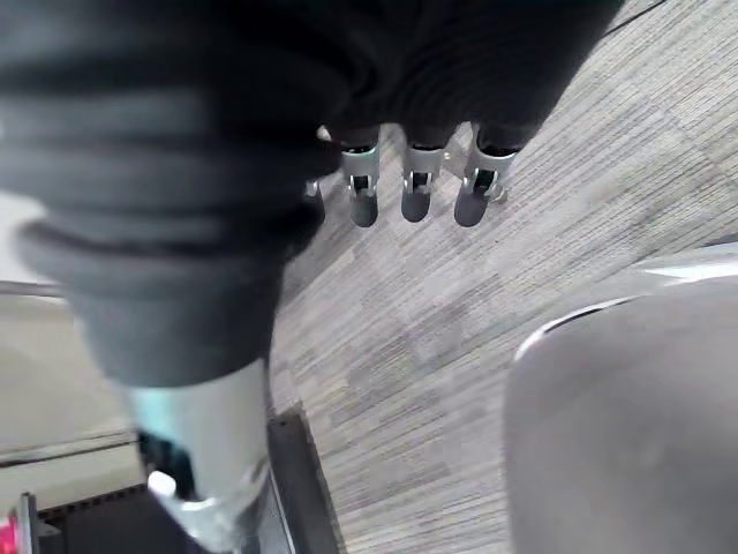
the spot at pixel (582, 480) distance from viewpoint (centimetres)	12.3
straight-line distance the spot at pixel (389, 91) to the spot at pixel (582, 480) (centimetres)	13.9
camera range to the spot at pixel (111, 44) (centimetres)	3.7
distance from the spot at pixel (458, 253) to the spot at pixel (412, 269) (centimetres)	10.1
